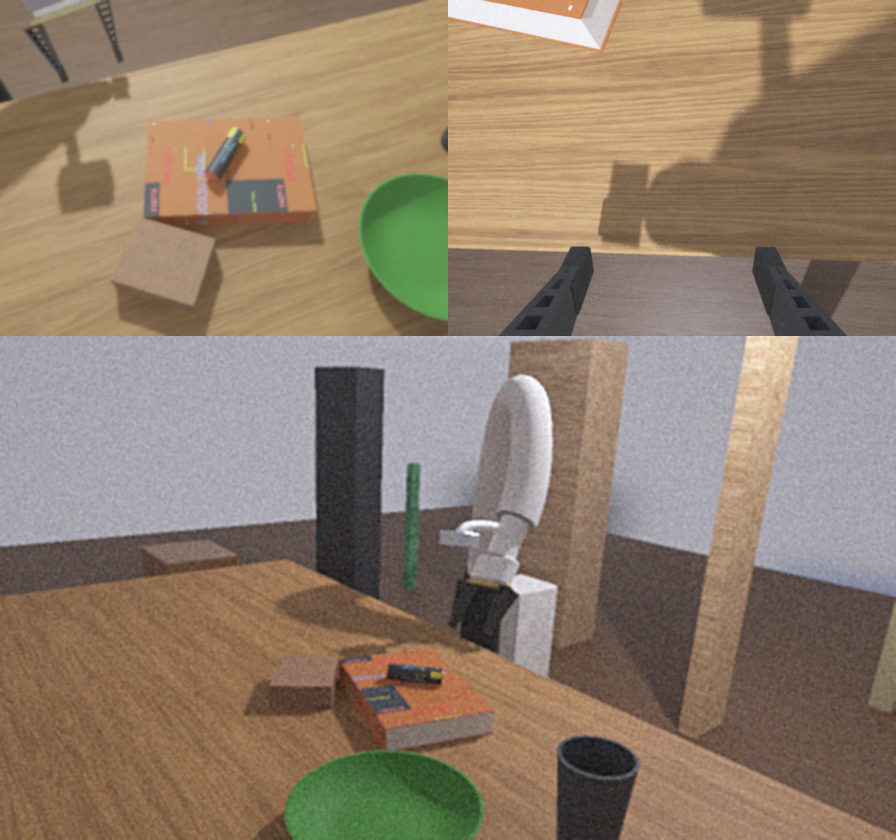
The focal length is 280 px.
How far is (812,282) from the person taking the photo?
30.66 inches

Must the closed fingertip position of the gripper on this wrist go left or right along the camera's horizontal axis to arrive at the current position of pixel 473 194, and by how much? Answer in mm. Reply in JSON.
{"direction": "left", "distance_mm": 121}

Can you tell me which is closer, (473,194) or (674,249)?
(674,249)

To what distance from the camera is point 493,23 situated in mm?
190

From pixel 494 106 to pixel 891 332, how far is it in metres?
0.988

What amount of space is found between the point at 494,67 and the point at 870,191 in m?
0.234

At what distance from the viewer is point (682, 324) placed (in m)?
0.807

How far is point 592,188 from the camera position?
0.161 m

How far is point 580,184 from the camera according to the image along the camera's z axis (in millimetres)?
162

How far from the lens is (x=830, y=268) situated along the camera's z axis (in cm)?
77.9

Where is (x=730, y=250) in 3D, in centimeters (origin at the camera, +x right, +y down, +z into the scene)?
(3.0, 4.2, 14.3)

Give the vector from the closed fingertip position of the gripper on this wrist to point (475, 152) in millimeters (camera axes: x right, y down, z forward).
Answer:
(-123, -52, 48)

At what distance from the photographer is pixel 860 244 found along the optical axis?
5.30 inches

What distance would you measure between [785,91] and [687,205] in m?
0.082

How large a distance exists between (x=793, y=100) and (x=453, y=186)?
0.680 ft

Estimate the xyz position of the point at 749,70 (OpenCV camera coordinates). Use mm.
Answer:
(44, -55, 160)

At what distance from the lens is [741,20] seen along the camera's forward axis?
0.167m

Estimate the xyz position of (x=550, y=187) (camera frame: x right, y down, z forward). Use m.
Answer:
(-0.071, 0.011, 0.165)

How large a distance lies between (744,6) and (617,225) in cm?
14.8

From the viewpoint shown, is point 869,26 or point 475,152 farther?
point 475,152

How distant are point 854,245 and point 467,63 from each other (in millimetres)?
256

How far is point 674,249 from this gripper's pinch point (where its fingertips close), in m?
0.018

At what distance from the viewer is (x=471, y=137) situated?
18.0 centimetres
